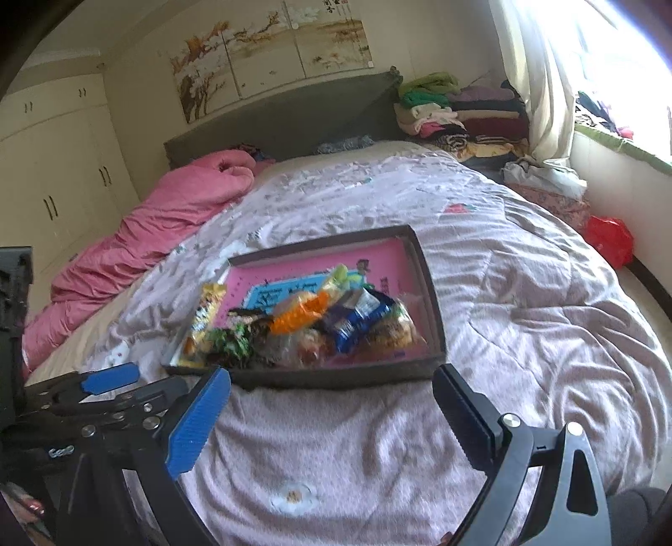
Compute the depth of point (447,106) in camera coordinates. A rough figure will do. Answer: 126 centimeters
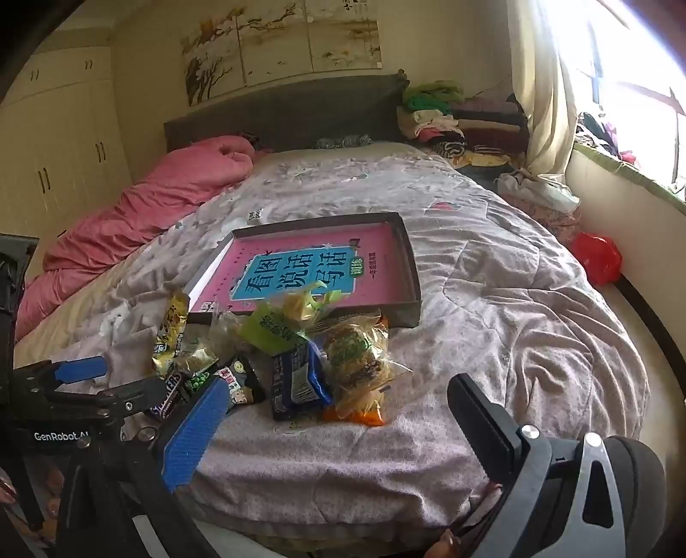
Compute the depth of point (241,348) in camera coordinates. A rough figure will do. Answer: 24 centimeters
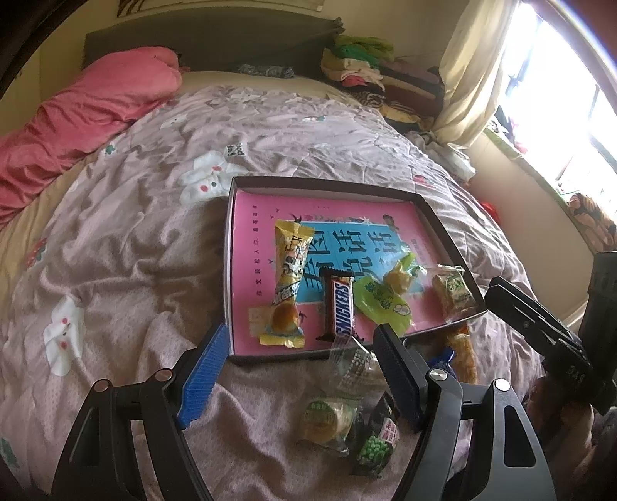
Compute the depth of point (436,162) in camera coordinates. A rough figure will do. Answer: 124 centimeters
